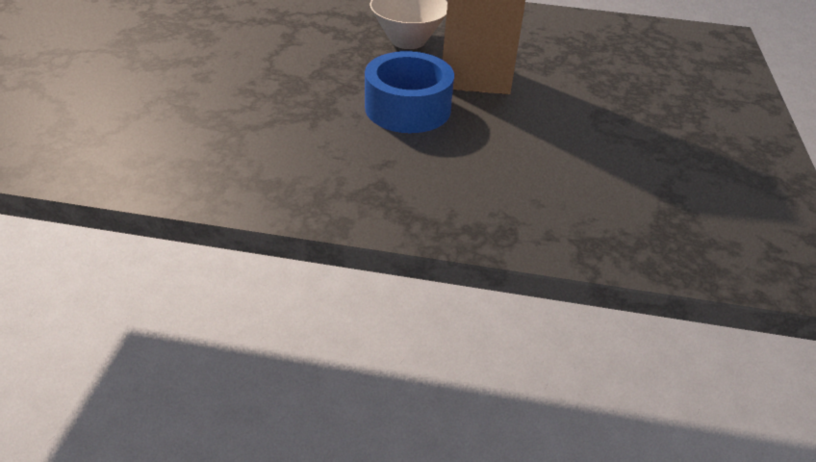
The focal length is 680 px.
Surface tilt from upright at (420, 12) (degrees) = 30
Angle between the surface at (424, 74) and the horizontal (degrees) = 90
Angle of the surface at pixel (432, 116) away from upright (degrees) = 0
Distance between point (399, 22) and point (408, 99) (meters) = 0.175
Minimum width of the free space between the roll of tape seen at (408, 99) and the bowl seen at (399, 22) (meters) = 0.069
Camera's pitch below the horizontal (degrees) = 42
